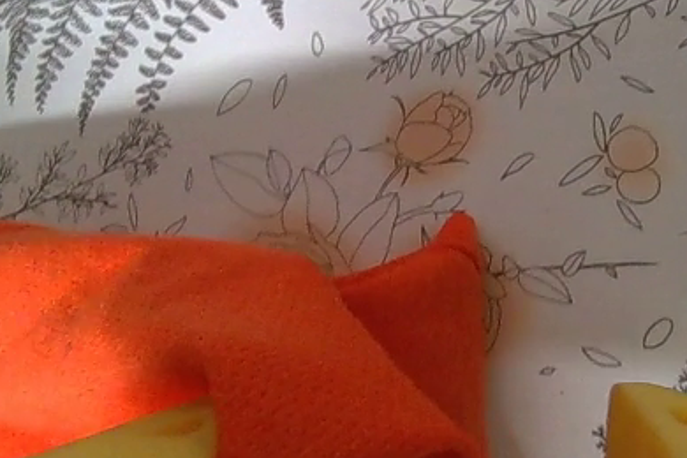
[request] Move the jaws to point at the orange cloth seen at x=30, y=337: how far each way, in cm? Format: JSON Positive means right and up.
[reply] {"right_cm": -6.3, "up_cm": 0.1}
